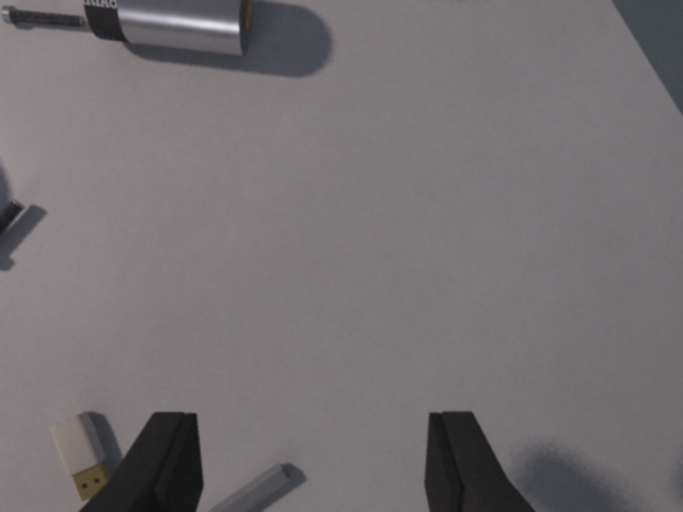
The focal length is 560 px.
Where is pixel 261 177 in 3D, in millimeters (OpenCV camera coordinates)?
(-35, -34, 244)

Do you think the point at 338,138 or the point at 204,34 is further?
the point at 338,138

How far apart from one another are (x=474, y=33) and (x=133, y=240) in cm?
17.7

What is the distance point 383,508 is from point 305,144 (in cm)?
16.1

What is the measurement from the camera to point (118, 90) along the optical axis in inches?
9.61

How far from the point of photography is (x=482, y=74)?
0.25 metres

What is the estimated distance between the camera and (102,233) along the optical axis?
24.0 centimetres

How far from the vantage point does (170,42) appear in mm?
227

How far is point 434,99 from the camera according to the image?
24.9cm

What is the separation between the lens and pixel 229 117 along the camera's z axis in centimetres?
24.5

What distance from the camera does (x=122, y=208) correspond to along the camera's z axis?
0.791 ft

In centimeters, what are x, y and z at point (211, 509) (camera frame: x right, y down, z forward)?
(-5.4, 10.5, 23.1)

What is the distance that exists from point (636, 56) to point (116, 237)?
247 millimetres

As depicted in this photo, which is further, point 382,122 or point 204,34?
point 382,122

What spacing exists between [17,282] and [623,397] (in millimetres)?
267

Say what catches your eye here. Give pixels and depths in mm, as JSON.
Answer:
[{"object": "plug", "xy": [81, 453], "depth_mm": 226}, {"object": "bolt", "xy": [40, 17], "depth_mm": 239}, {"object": "battery", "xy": [175, 24], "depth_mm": 219}]

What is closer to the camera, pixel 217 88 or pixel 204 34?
pixel 204 34

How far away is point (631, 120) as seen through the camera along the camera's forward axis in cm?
25.3
